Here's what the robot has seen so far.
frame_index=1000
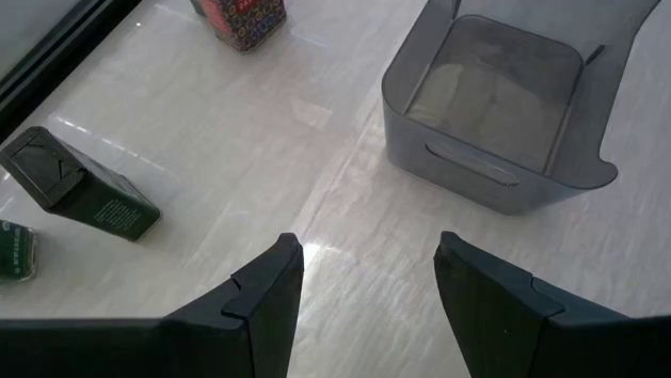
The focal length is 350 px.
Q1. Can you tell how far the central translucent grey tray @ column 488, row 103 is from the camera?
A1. 29.2cm

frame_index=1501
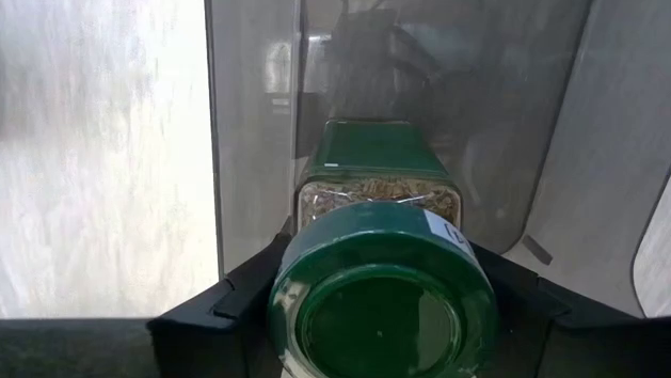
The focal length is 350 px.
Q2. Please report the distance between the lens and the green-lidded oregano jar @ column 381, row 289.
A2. 6.1cm

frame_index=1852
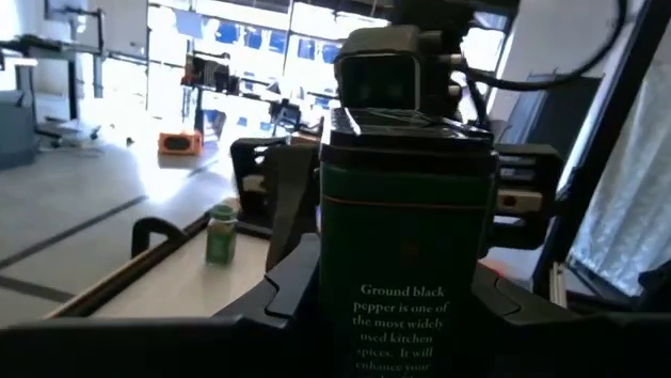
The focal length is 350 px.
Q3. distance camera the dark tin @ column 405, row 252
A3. 6.9cm

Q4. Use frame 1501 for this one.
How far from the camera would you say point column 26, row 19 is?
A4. 14.9cm

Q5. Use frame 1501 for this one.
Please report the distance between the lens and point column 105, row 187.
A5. 17.6cm

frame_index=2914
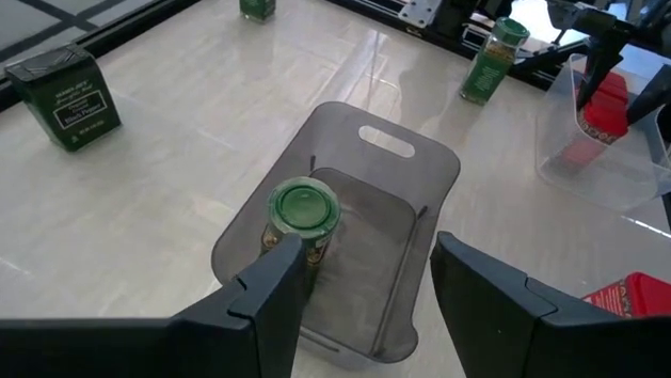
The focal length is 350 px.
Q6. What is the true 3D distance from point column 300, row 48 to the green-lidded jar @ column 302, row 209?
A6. 37.3cm

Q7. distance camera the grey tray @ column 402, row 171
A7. 34.4cm

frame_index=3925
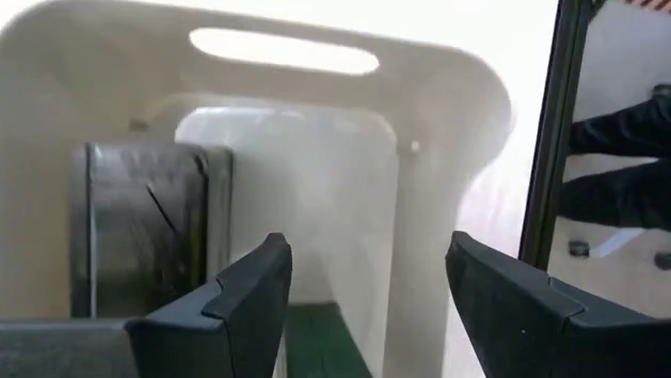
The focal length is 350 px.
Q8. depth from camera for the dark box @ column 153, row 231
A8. 8.3cm

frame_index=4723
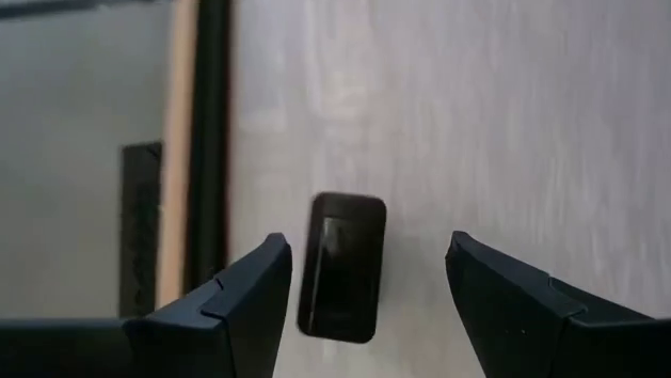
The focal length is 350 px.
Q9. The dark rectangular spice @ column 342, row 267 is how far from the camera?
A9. 13.6cm

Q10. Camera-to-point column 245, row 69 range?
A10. 25.7cm

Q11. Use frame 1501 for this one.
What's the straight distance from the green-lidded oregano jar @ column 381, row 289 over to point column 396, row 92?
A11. 11.4cm

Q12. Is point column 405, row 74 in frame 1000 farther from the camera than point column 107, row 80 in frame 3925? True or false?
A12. true

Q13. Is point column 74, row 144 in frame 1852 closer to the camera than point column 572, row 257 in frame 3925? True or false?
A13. false

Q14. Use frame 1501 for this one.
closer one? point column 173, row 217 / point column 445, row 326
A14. point column 445, row 326

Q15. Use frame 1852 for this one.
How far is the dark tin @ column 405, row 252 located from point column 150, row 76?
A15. 428.8cm

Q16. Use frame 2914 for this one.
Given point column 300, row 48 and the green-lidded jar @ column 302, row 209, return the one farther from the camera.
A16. point column 300, row 48

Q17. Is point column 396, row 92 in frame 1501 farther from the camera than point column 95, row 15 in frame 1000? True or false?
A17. false

